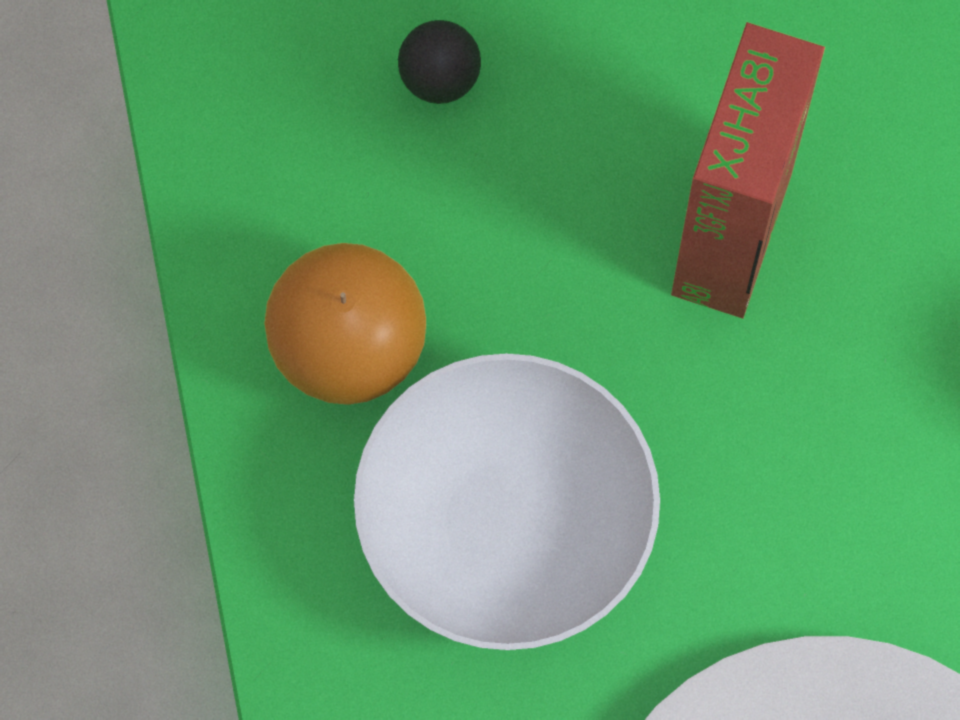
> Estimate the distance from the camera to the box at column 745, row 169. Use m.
Roughly 1.72 meters.
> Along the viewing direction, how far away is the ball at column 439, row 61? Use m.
Roughly 1.88 meters.
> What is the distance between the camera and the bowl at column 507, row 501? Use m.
Roughly 1.85 meters.
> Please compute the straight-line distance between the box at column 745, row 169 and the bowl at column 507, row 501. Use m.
Roughly 0.23 meters.
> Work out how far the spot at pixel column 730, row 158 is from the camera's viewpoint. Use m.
Roughly 1.72 meters.
